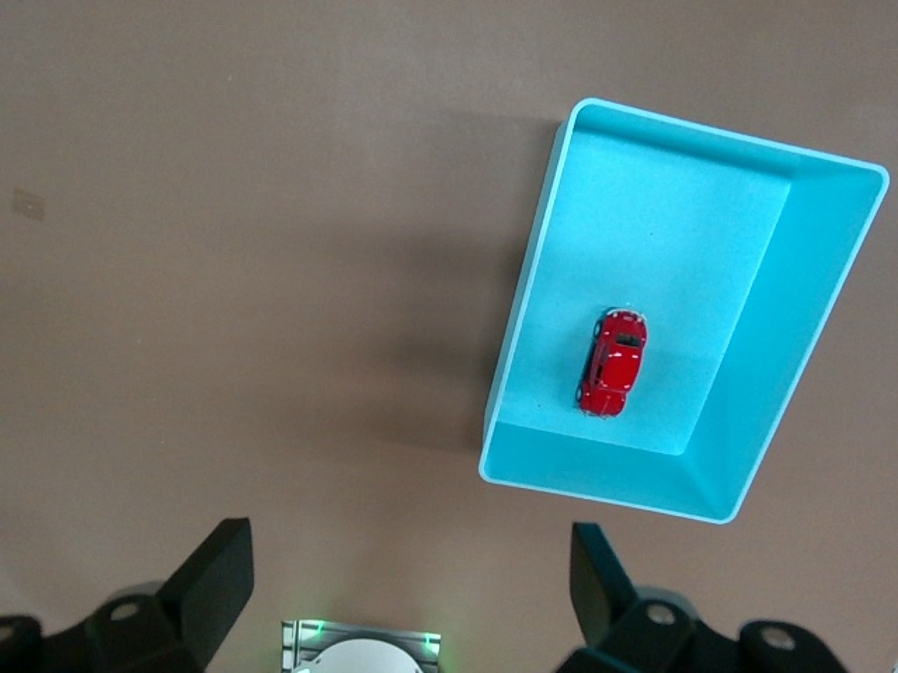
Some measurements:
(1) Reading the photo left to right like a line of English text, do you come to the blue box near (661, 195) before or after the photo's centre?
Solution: after
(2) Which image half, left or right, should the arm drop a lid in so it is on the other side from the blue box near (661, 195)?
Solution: left
